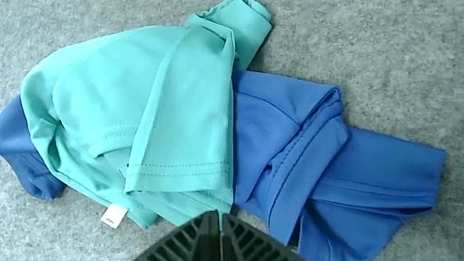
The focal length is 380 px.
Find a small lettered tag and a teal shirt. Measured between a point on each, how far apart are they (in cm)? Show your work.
Small lettered tag: at (115, 212), depth ≈ 27.9 cm
Teal shirt: at (128, 109), depth ≈ 26.7 cm
Offset across the image ≈ 7.4 cm
Depth offset = 27.9 - 26.7 = 1.2 cm
Total distance = √(offset across the image² + depth offset²) = √(7.4² + 1.2²) = 7.5 cm
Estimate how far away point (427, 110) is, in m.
0.245
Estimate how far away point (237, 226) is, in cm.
12.2
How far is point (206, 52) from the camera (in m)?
0.262
